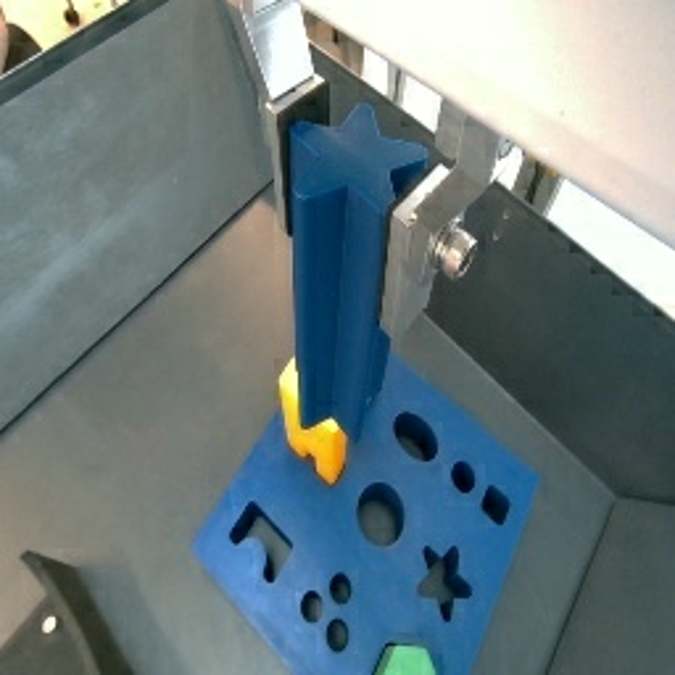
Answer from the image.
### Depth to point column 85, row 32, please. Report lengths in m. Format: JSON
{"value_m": 0.473}

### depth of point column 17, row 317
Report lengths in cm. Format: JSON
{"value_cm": 44.1}

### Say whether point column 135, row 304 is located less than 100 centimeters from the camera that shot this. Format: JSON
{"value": true}

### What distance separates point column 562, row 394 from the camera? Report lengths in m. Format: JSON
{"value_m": 0.421}

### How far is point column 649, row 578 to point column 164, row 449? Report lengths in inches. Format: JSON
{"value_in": 18.4}

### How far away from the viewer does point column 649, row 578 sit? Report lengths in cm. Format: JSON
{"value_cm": 35.5}

